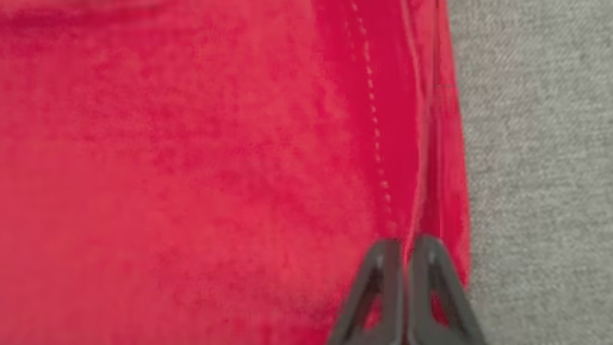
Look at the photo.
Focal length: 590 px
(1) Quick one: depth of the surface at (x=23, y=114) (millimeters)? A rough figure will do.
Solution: 131
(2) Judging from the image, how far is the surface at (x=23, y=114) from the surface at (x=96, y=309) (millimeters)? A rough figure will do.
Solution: 45
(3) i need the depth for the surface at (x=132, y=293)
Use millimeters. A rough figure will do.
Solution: 116
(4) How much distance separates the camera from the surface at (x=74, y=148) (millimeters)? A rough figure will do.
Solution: 127
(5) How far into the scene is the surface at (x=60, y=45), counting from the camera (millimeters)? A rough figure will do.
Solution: 134
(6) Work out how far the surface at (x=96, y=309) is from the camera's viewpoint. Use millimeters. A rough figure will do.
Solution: 116
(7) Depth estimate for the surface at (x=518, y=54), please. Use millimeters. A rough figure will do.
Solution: 121
